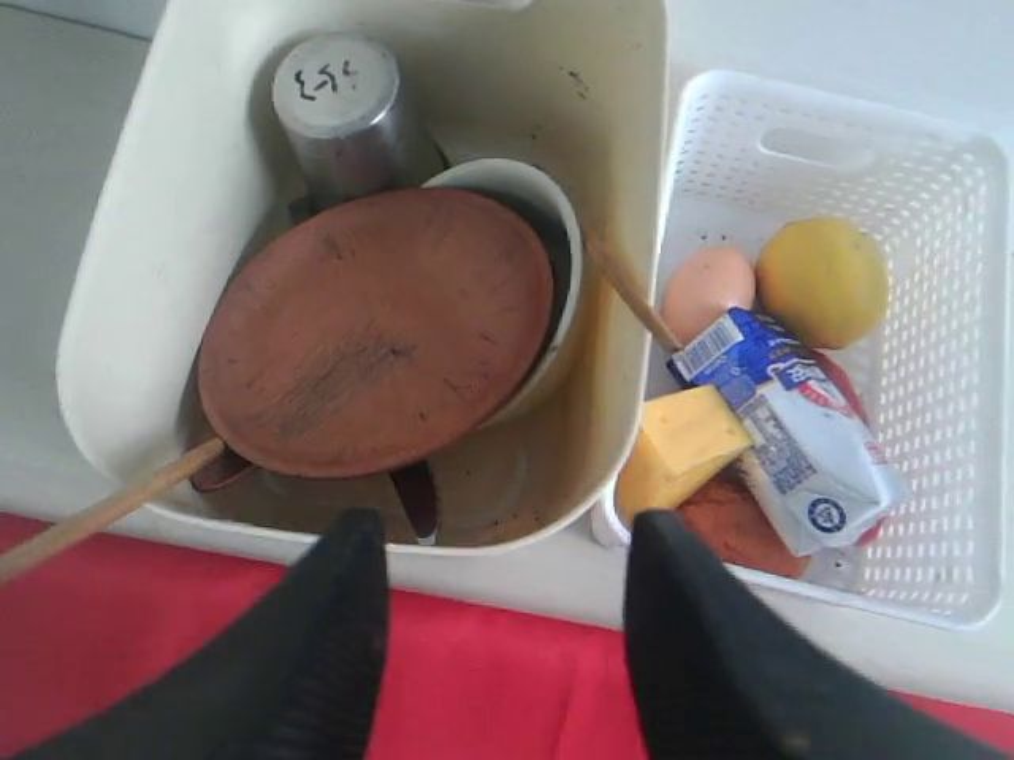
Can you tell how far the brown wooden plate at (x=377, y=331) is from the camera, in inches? 12.5 in
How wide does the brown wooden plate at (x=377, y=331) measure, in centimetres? 14.6 cm
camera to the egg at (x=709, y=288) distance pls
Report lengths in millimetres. 358 mm
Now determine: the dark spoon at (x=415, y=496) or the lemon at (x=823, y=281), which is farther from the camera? The lemon
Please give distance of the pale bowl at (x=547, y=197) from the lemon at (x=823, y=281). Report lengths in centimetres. 13.4 cm
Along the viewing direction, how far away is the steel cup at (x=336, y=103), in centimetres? 32.9 cm
